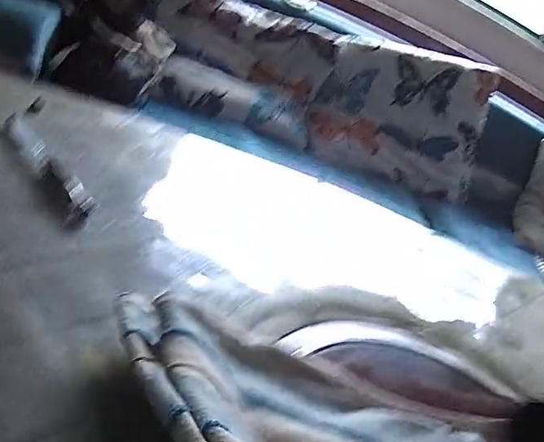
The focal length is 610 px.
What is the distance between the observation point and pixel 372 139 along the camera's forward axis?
1900 mm

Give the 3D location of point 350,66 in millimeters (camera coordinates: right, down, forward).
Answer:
(242, -500, 1893)

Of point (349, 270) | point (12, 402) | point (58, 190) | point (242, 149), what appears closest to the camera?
point (12, 402)

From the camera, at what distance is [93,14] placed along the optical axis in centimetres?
145.9

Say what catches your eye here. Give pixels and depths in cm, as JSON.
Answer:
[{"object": "striped blanket", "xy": [369, 437], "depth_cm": 30.0}]

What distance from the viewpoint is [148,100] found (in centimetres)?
162.9

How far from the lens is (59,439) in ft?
0.77

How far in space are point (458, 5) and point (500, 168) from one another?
36.39 inches

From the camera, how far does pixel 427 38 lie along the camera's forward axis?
7.774 ft

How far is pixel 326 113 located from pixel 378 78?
20.9 cm

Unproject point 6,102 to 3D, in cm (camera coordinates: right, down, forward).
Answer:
(-23.4, -11.6, 50.6)

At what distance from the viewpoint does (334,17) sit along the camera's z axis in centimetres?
199.2

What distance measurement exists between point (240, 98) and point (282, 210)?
126.1 centimetres

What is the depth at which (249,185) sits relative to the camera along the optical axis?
21.23 inches

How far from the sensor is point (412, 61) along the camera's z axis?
1.91m

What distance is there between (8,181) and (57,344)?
16.2 centimetres

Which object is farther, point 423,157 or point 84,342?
point 423,157

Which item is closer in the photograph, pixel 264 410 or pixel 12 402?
pixel 12 402
